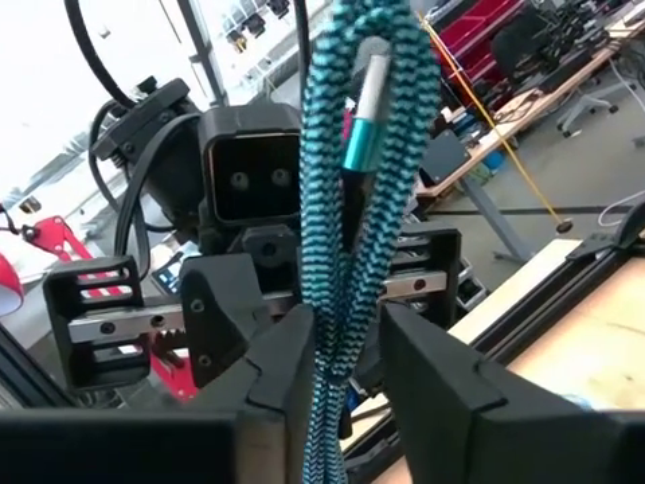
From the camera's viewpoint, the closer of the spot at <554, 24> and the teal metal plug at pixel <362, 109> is the teal metal plug at pixel <362, 109>.
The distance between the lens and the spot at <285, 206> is 21.2 cm.
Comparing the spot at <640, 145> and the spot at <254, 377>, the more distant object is the spot at <640, 145>.
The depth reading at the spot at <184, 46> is 348.4 cm.
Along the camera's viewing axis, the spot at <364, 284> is 9.8 cm out.
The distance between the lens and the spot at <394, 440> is 59.6 cm.
